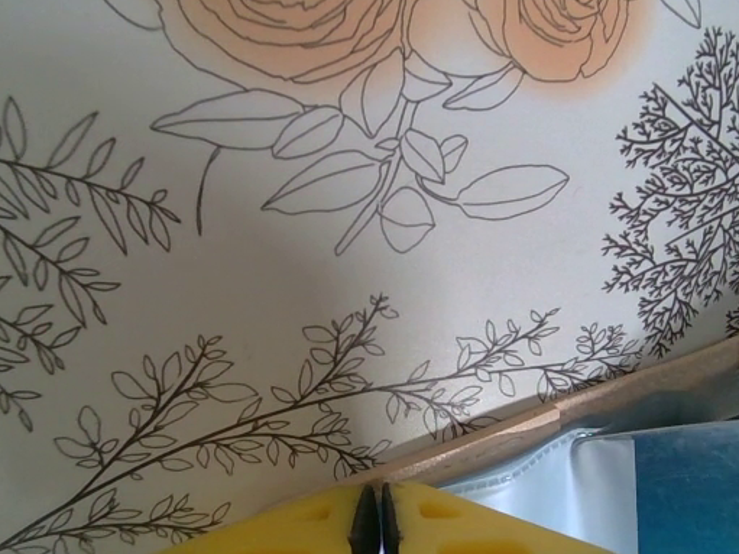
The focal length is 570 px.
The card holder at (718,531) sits 6.4 cm from the gripper's fingertips.
